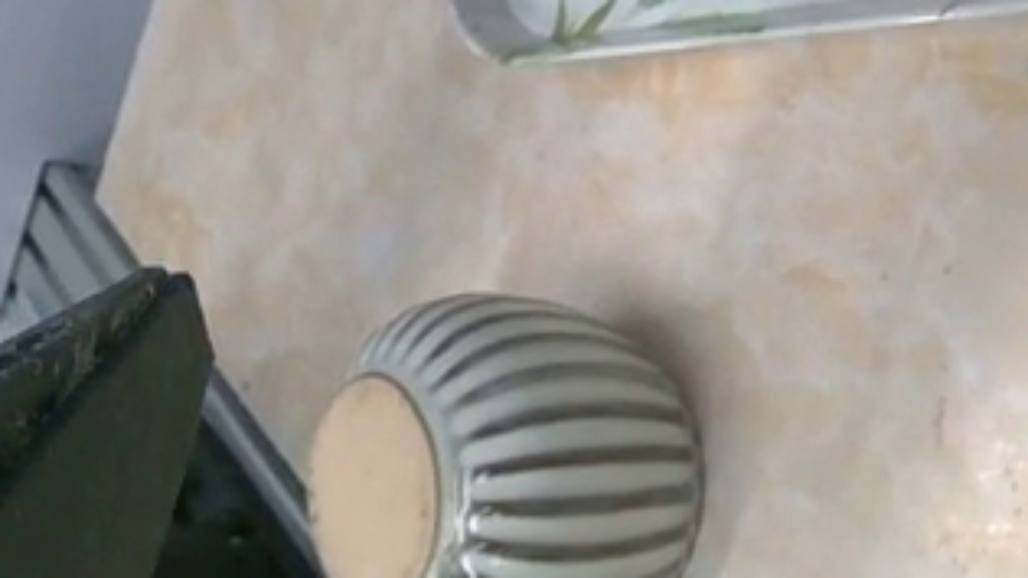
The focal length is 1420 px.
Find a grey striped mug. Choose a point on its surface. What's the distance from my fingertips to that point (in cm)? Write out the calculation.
Where the fingertips would meet: at (619, 296), depth: about 14.9 cm
Grey striped mug: at (530, 494), depth: about 33.3 cm
Ahead = object depth - fingertip depth = 33.3 - 14.9 = 18.4 cm
Right of the fingertips: about -2.6 cm
Down from the fingertips: about 7.2 cm
Distance = sqrt(ahead^2 + right^2 + down^2) = sqrt(18.4^2 + (-2.6)^2 + 7.2^2) = 19.9 cm
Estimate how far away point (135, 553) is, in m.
0.130
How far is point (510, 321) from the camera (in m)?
0.362
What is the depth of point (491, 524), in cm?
33.0
